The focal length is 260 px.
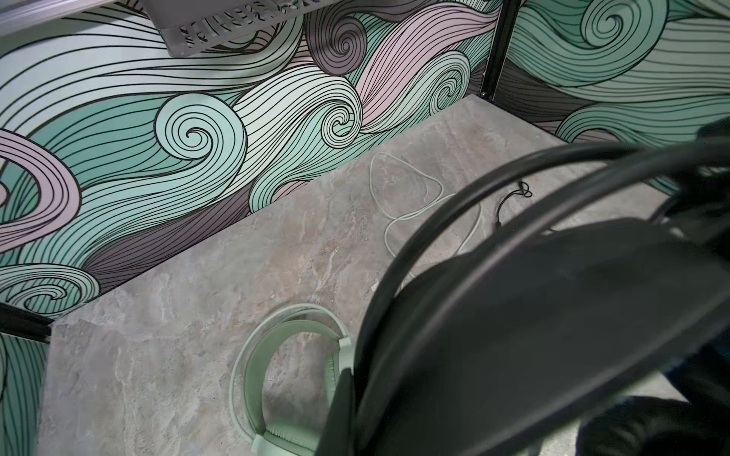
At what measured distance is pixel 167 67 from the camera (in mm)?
392

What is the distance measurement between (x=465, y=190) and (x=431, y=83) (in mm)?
718

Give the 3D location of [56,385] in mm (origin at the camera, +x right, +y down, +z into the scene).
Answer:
(-519, 241, 435)

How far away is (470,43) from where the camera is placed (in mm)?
662

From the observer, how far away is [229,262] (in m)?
0.53

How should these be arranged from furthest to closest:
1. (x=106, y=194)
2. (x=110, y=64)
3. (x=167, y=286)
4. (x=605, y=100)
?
1. (x=605, y=100)
2. (x=167, y=286)
3. (x=106, y=194)
4. (x=110, y=64)

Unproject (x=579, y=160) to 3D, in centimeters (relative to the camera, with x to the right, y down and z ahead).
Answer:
(5.9, -1.8, 6.8)

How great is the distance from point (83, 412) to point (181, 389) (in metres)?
0.16

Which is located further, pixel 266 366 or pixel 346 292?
pixel 346 292

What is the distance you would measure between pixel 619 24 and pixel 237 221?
2.840ft

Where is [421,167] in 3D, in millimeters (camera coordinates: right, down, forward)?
(148, -151, 615)

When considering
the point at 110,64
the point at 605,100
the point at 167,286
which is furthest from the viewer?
the point at 605,100

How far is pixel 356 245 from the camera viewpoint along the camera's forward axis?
1.693ft

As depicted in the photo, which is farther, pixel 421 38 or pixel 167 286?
pixel 421 38

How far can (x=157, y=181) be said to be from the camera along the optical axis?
48.0cm

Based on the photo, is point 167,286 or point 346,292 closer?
point 346,292

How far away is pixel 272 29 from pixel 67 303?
2.128 ft

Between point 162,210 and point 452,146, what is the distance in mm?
663

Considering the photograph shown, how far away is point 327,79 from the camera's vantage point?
0.53m

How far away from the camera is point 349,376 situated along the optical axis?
81mm

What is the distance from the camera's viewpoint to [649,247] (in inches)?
2.70

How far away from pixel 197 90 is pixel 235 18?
0.21m

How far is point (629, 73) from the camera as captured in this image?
516mm
